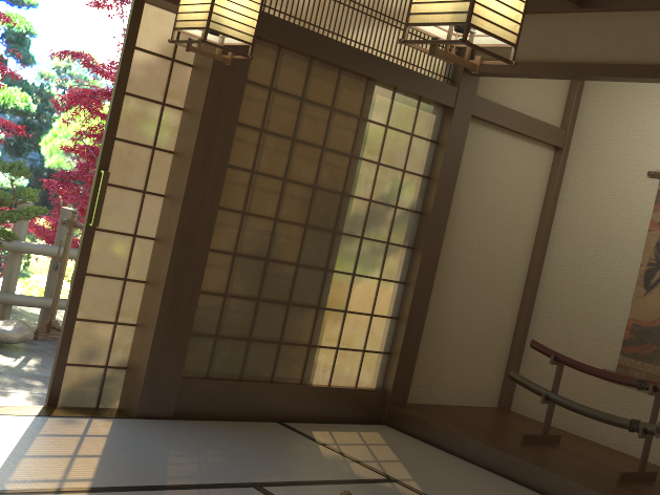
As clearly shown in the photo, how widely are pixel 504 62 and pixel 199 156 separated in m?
2.78

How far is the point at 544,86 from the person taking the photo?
720 cm

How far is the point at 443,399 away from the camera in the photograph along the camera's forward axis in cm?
702

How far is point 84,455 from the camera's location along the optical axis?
13.8 feet

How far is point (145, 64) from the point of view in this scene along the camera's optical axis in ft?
16.3

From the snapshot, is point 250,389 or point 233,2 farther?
point 250,389

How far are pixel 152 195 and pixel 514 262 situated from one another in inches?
129

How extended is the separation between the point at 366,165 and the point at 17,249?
119 inches

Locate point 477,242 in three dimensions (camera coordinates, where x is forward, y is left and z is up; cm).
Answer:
(698, -108, 4)

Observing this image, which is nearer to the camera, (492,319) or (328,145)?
(328,145)

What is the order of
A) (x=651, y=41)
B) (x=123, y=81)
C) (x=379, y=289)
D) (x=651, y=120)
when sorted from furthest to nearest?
(x=651, y=120) > (x=379, y=289) > (x=651, y=41) > (x=123, y=81)

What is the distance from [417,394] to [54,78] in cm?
644

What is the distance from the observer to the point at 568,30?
235 inches

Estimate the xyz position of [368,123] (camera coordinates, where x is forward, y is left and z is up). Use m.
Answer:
(6.04, -0.25, 0.80)

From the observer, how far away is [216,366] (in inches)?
218

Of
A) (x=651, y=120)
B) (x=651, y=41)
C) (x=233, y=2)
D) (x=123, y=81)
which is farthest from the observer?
(x=651, y=120)

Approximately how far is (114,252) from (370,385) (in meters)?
2.25

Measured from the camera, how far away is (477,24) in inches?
96.2

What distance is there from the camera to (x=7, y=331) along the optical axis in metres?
6.45

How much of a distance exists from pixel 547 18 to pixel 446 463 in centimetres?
289

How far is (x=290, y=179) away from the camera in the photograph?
18.6 ft

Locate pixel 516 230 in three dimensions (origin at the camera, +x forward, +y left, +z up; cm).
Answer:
(728, -142, 14)

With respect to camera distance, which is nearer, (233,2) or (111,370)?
(233,2)
